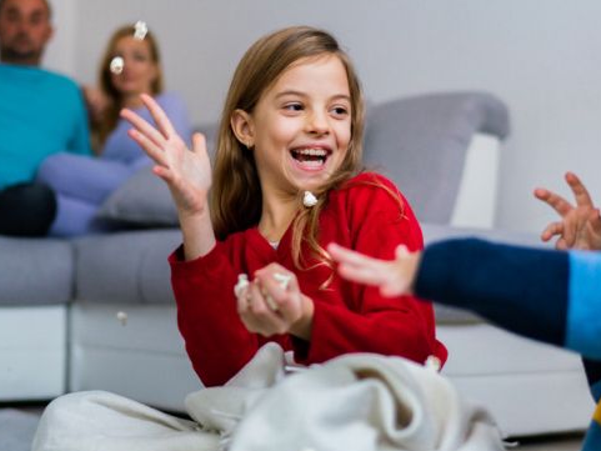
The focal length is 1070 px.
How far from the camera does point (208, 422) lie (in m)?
1.28

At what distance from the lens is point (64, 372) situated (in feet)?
9.84

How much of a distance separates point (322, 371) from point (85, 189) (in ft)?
7.40

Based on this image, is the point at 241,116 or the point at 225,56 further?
the point at 225,56

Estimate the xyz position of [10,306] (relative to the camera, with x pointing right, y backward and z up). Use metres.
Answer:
(-0.80, -2.90, -0.22)

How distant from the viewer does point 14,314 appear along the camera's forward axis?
2907 millimetres

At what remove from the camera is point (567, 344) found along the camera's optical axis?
905 mm

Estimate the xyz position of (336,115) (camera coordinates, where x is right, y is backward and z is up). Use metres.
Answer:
(0.05, -1.54, 0.16)

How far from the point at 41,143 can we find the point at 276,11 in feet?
2.99

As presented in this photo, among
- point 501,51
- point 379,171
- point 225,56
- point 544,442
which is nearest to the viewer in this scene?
point 379,171

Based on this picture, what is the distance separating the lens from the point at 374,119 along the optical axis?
2.84m

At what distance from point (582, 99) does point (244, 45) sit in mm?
1350

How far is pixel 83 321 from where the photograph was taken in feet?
9.75

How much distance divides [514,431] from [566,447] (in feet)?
0.47

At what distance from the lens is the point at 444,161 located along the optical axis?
2.60 metres

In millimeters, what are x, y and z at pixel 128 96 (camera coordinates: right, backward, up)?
(-601, -3726, 448)

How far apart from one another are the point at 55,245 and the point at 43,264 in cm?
9

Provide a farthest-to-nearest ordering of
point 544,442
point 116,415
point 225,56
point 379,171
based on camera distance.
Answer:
point 225,56 > point 544,442 > point 379,171 > point 116,415

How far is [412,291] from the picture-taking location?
3.05 feet

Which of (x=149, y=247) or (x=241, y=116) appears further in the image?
(x=149, y=247)

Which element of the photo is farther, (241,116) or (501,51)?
(501,51)

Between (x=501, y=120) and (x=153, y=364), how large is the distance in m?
1.08

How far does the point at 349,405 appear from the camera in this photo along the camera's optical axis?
101cm
